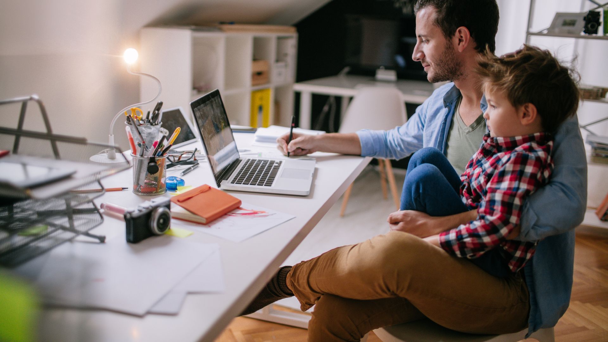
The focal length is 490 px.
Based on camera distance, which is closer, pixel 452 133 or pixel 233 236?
pixel 233 236

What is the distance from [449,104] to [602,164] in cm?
177

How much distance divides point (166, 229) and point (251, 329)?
96cm

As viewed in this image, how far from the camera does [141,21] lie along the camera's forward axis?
2666 millimetres

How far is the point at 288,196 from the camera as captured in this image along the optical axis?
1.30 meters

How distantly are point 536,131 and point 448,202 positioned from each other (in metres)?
0.25

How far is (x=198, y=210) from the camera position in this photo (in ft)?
3.61

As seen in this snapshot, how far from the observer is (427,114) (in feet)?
5.45

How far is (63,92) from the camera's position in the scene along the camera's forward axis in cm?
219

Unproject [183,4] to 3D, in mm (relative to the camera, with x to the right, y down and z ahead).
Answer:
(-692, -960, 2803)

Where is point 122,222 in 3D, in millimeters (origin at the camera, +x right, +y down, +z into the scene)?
(-400, 114, 1070)

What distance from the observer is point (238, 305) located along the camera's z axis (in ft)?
2.61

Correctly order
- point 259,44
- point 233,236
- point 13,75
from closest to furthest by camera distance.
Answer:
point 233,236
point 13,75
point 259,44

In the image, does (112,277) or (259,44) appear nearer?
(112,277)

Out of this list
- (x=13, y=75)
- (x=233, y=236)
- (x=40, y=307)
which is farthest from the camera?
(x=13, y=75)

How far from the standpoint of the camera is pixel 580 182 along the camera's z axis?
1.06 m

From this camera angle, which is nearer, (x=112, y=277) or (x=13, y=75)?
(x=112, y=277)

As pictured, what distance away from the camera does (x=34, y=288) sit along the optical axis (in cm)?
79

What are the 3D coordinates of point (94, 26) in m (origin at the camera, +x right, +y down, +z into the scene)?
(-0.99, -0.68, 2.31)

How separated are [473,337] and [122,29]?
2.26 metres

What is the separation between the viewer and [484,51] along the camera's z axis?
5.00ft

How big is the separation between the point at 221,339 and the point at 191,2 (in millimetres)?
1952

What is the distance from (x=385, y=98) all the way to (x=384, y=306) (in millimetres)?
2116
